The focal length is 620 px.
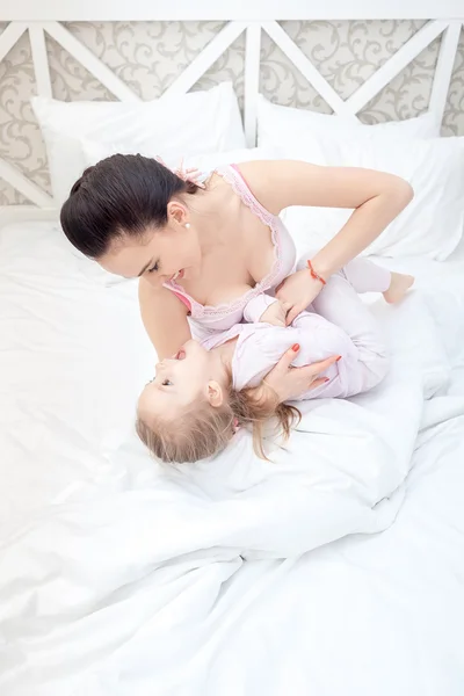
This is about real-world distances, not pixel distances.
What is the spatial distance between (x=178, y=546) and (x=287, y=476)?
0.28 meters

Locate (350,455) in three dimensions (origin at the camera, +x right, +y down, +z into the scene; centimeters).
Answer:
(23, 21, 120)

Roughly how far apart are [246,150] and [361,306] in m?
0.92

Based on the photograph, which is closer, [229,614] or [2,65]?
[229,614]

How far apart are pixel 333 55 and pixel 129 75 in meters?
0.76

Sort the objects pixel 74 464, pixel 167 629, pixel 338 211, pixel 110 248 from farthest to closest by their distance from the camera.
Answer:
pixel 338 211 > pixel 74 464 > pixel 110 248 > pixel 167 629

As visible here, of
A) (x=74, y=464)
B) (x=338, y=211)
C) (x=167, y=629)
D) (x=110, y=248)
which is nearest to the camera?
(x=167, y=629)

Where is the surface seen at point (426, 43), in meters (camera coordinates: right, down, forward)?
(0.72, -1.12, 2.27)

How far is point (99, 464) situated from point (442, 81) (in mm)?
1948

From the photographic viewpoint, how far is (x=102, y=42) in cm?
222

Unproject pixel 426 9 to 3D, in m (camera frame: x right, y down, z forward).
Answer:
(0.69, -1.21, 2.20)

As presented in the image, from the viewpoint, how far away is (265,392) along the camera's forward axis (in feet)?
4.33

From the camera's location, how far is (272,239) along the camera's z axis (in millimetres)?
1412

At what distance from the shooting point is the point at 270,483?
121 centimetres

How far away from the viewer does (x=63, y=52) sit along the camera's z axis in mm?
2242

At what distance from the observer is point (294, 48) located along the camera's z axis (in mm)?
2236

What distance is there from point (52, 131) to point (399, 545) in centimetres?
178

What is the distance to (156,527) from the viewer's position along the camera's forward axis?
3.51 feet

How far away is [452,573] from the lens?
1.04 m

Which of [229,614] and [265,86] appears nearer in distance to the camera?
[229,614]

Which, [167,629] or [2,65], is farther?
[2,65]

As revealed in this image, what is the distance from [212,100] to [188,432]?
1448mm

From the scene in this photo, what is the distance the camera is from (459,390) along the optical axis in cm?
149
